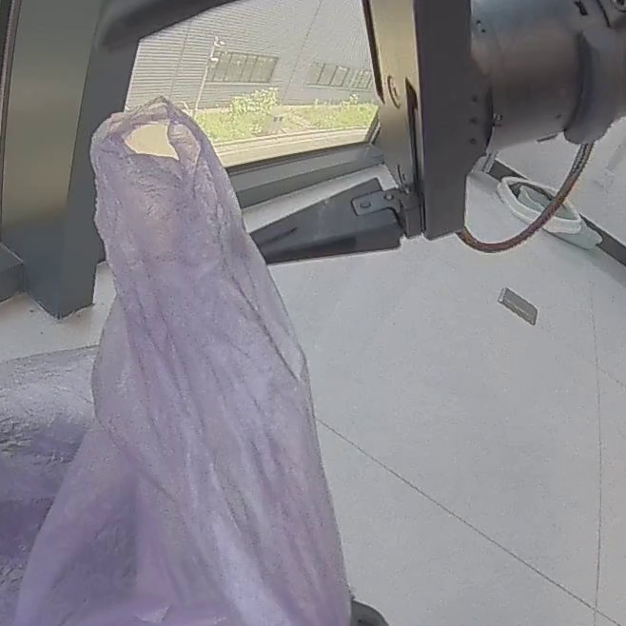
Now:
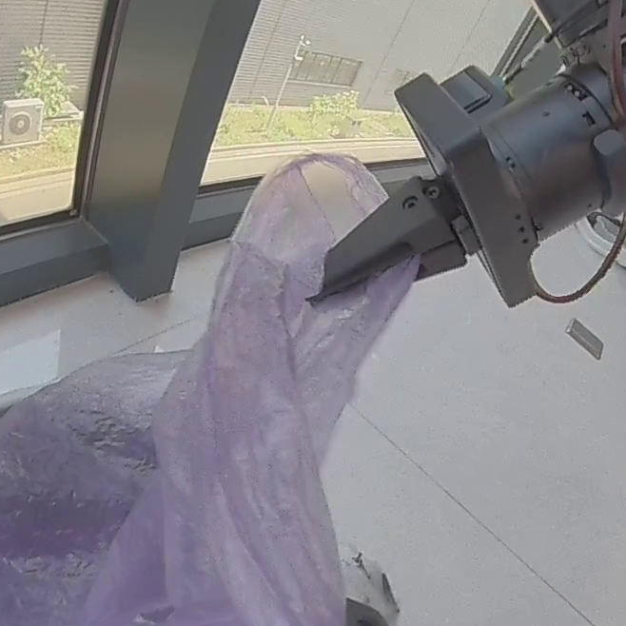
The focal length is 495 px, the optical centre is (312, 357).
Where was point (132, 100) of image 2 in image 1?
[35, 113]
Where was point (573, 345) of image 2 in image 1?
[507, 314]
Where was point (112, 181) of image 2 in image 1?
[21, 195]
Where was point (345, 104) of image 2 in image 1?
[265, 101]
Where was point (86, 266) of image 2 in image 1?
[3, 288]
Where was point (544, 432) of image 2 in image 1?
[488, 402]
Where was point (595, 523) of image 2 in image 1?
[548, 485]
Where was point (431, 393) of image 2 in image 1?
[370, 376]
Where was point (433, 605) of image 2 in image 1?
[394, 586]
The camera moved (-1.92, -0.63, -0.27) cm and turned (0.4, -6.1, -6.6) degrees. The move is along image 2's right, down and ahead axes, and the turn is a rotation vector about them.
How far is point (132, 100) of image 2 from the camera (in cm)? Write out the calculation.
In image 1: (35, 113)
Lens distortion: too large to triangulate
Depth by eye ≈ 51.1 cm
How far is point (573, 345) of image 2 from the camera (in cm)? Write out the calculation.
In image 1: (507, 314)
Lens distortion: too large to triangulate
Depth by eye ≈ 117.2 cm
